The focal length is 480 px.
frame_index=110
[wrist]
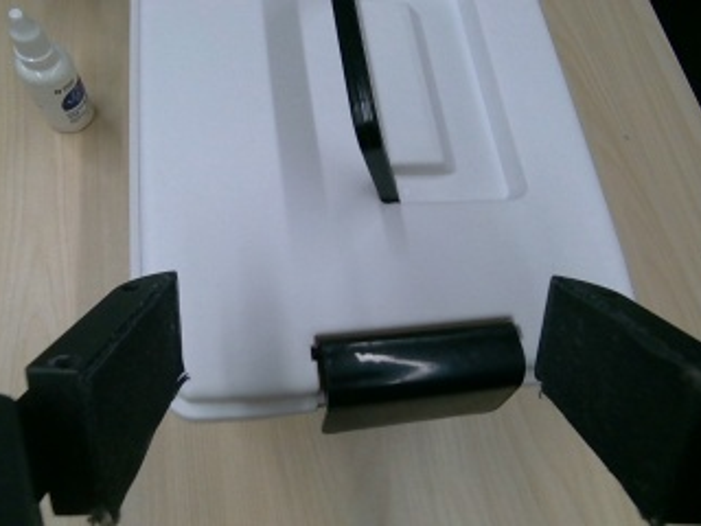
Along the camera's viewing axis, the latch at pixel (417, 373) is 151 millimetres out.
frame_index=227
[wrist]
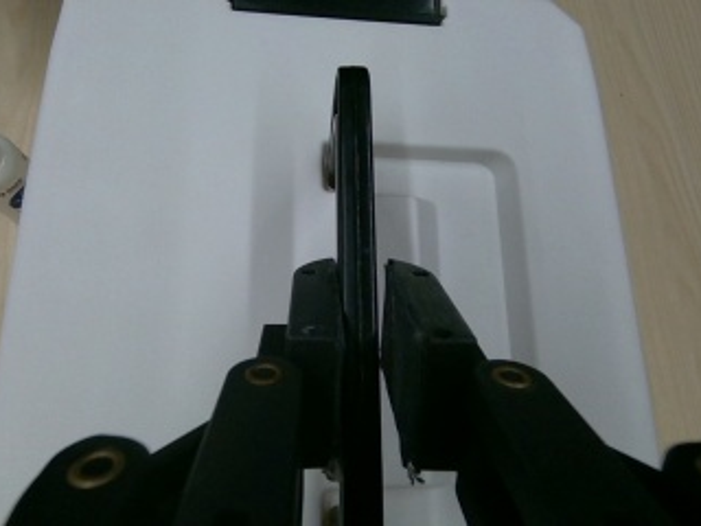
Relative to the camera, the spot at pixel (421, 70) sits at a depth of 147 millimetres.
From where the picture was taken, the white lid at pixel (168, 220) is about 127 millimetres away.
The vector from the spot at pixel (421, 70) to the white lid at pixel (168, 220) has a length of 88 millimetres.
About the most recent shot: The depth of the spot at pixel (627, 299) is 145 millimetres.
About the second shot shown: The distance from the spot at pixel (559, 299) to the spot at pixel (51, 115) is 154 millimetres.
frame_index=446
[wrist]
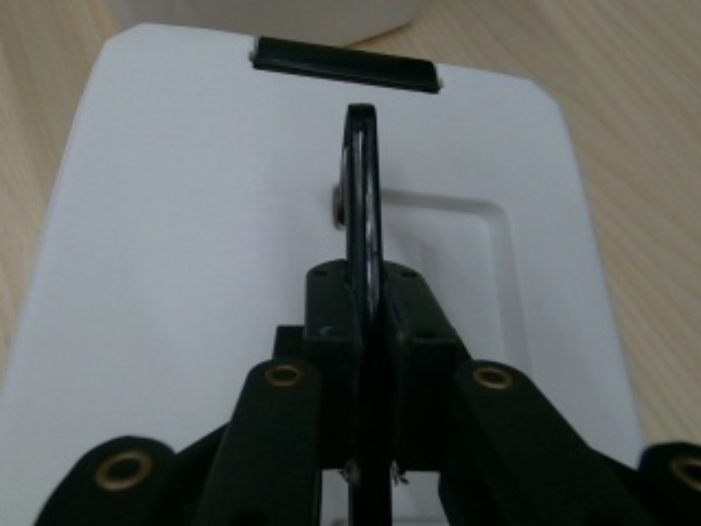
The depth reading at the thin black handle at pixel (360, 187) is 106 millimetres.
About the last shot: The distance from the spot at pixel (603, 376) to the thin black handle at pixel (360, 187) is 86 millimetres.
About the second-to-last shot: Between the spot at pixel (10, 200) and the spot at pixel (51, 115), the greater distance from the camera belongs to the spot at pixel (10, 200).
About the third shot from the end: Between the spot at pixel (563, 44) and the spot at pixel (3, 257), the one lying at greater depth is the spot at pixel (563, 44).
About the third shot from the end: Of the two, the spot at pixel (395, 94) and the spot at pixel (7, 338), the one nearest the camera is the spot at pixel (395, 94).
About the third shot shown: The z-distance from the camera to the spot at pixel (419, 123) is 170 millimetres.
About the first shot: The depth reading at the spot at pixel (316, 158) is 167 millimetres.
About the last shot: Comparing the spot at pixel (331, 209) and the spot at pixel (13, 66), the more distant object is the spot at pixel (13, 66).
